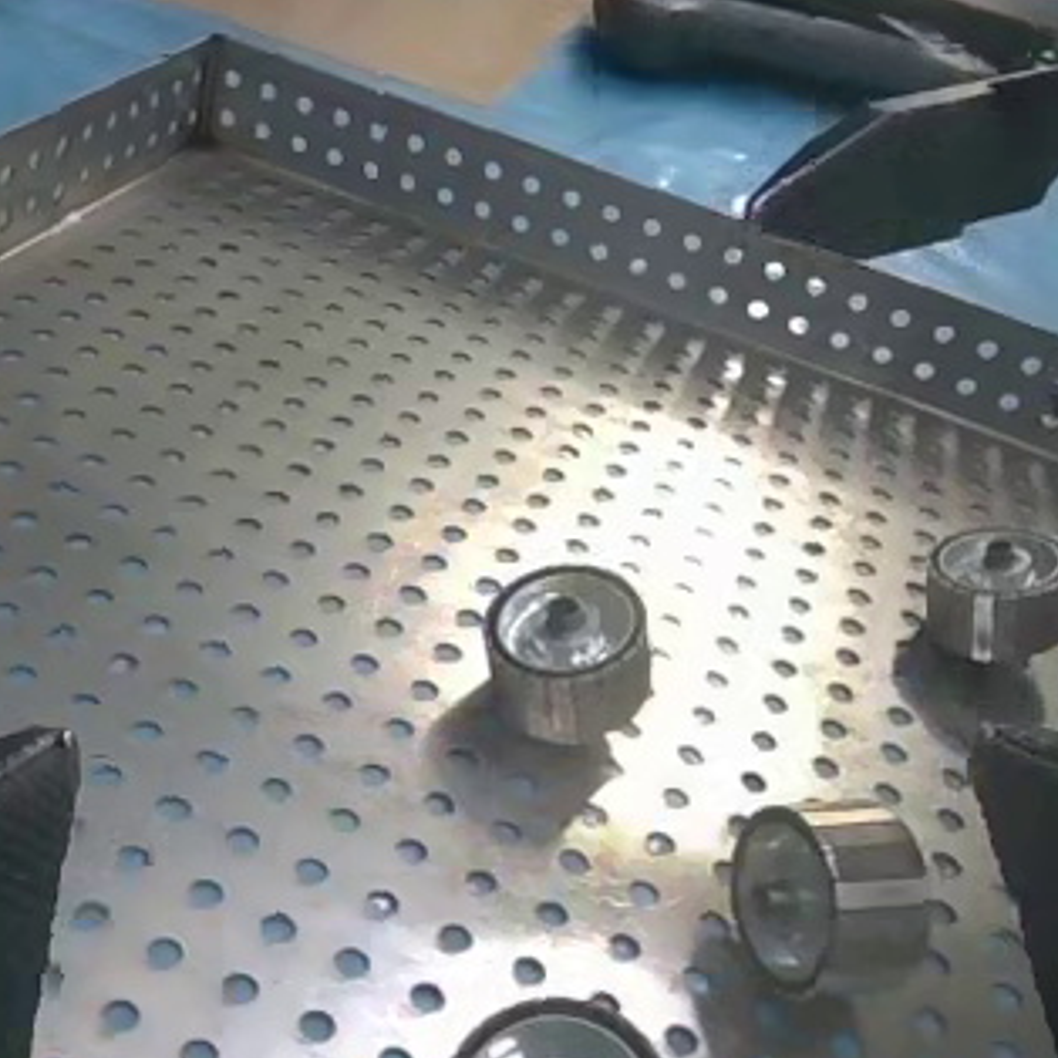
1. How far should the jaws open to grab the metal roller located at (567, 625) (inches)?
The metal roller located at (567, 625): about 1.3 in.
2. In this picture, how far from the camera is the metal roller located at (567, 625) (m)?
The camera is 0.277 m from the metal roller located at (567, 625).
